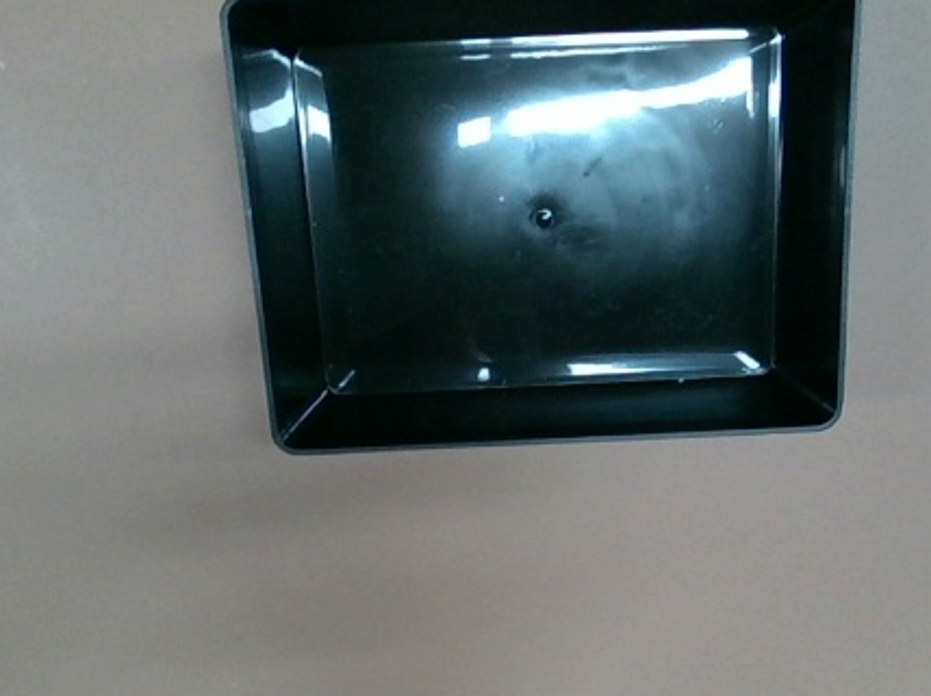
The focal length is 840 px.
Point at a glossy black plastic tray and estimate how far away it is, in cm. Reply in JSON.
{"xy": [547, 207], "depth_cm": 53.4}
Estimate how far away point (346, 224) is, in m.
0.537
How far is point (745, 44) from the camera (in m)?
0.510
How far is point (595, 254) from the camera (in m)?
0.542
